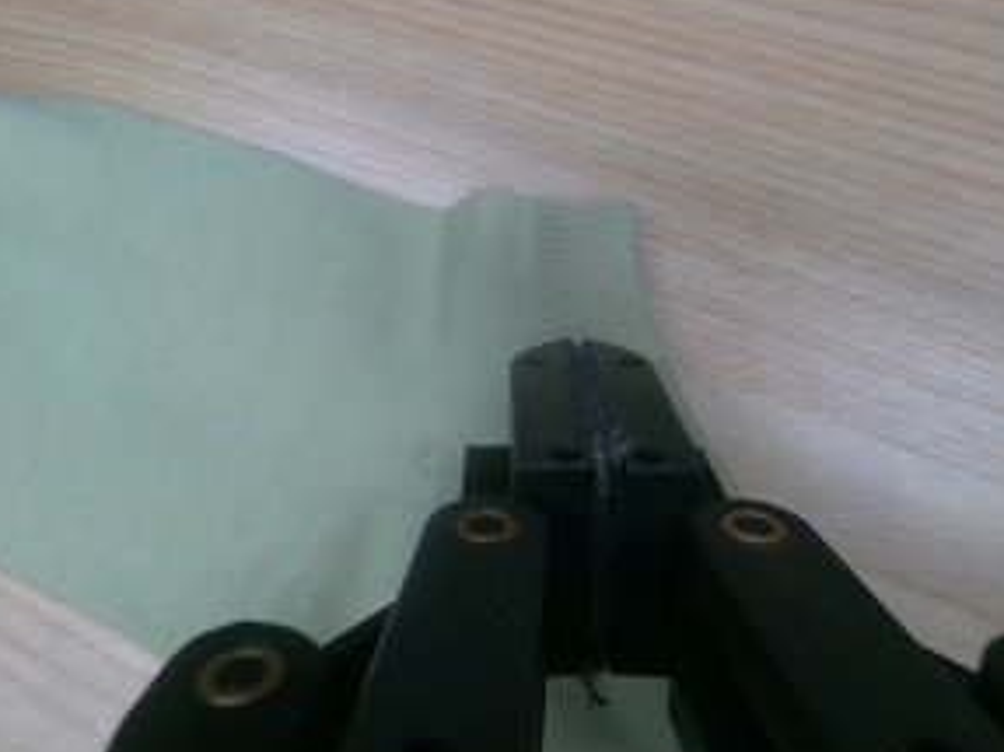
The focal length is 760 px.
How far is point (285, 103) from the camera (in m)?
0.136
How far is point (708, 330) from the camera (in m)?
0.119
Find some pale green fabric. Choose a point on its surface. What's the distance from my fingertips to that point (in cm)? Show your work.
Where the fingertips would meet: pixel (559, 418), depth ≈ 11.2 cm
Pale green fabric: pixel (138, 351), depth ≈ 12.4 cm
Ahead = object depth - fingertip depth = 12.4 - 11.2 = 1.2 cm
Right of the fingertips ≈ -6.8 cm
Down from the fingertips ≈ -1.0 cm
Distance = sqrt(ahead^2 + right^2 + down^2) = sqrt(1.2^2 + (-6.8)^2 + (-1.0)^2) = 7.0 cm
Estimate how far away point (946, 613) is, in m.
0.105
